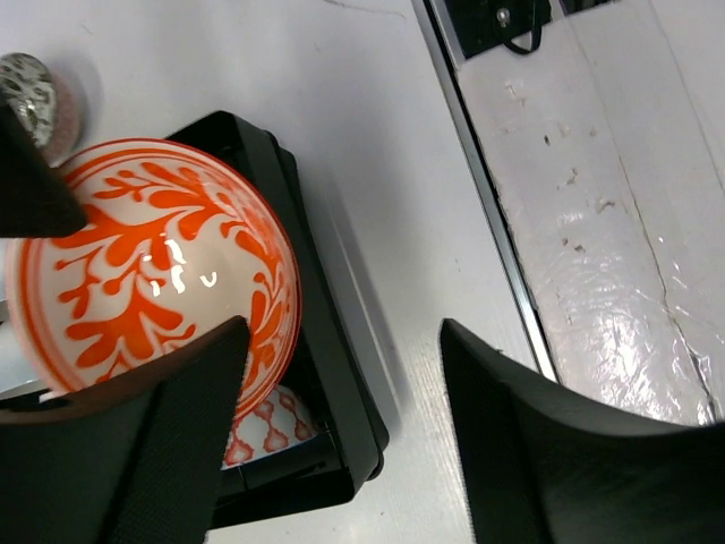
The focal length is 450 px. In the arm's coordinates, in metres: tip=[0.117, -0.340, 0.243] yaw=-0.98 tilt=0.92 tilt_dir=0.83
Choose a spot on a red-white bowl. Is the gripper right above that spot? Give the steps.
Red-white bowl: at (182, 249)
Spot straight below the gripper: (440, 298)
Error right in the picture ~ -0.089 m
Error up in the picture ~ 0.029 m
Picture right, in the arm's axes = (cos(yaw), sin(yaw)) = (cos(-0.98), sin(-0.98)) = (0.557, -0.830)
Picture up, in the arm's axes = (-sin(yaw), cos(yaw)) = (0.830, 0.557)
Move = error right * picture right + error up * picture up = -0.089 * (0.557, -0.830) + 0.029 * (0.830, 0.557) = (-0.026, 0.090) m
New position = tip + move = (0.117, -0.340) + (-0.026, 0.090) = (0.091, -0.250) m
Length of the move = sqrt((-0.026)**2 + 0.090**2) = 0.094 m
Lined up (within 0.02 m)? 0.094 >= 0.02, so no
